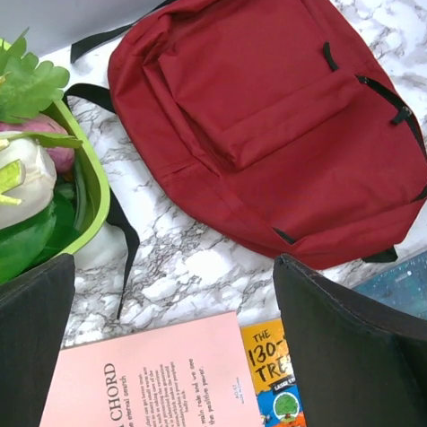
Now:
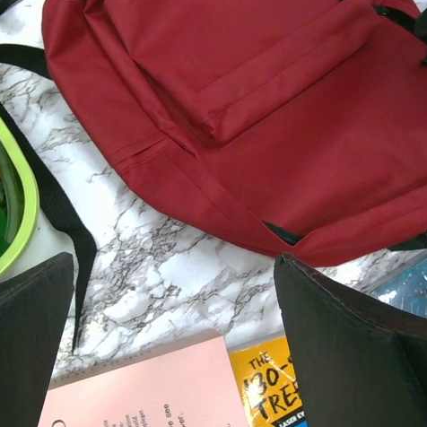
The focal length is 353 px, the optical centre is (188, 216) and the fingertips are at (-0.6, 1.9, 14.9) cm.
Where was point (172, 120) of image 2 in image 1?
[202, 149]
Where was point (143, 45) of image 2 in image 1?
[183, 92]
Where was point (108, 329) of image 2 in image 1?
[143, 305]
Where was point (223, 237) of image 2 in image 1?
[238, 239]
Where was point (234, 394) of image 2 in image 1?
[242, 356]
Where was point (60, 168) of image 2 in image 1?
[113, 178]
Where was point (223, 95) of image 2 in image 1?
[243, 134]
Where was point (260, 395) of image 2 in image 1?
[261, 362]
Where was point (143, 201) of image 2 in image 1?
[178, 207]
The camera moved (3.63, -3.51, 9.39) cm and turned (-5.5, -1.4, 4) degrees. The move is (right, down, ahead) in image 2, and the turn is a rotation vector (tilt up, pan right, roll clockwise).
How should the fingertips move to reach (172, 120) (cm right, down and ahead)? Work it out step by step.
In image 1: (202, 149)
Lens distortion: small
Corrected for the turn = (202, 149) rotated by (5.5, 1.4, -4) degrees = (205, 112)
Shift in x = 205 - 172 = 33 px
Pixels from centre = 205 - 188 = 17 px
Depth = (focal length * move right - pixels from centre * move ahead) / shift = (353 * 3.63 - 17 * 9.39) / 33 = (1281.39 - 159.63) / 33 = 1121.76 / 33 = 34.0 cm
Right of the camera = (x - centre x) * depth / focal length = (172 - 188) * 34.0 / 353 = -1.5 cm
Down from the camera = (y - centre y) * depth / focal length = (120 - 216) * 34.0 / 353 = -9.2 cm
From the fingertips = (right, down, depth) - fingertips = (-1.5, -9.2, 34.0) - (-0.6, 1.9, 14.9) = (-0.9, -11.1, 19.1) cm
Would the fingertips close on that exact spot? no
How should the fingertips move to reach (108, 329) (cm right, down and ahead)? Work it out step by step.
In image 1: (143, 305)
Lens distortion: small
Corrected for the turn = (143, 305) rotated by (5.5, 1.4, -4) degrees = (158, 272)
Shift in y = 272 - 329 = -57 px
Pixels from centre = 272 - 216 = 56 px
Depth = (focal length * move down - pixels from centre * move ahead) / shift = (353 * (-3.51) - 56 * 9.39) / (-57) = (-1239.03 - 525.84) / (-57) = -1764.87 / (-57) = 31.0 cm
Right of the camera ≈ -7.2 cm
Down from the camera ≈ 10.0 cm
From the fingertips = (right, down, depth) - fingertips = (-7.2, 10.0, 31.0) - (-0.6, 1.9, 14.9) = (-6.6, 8.1, 16.1) cm
Would the fingertips close on that exact spot? no
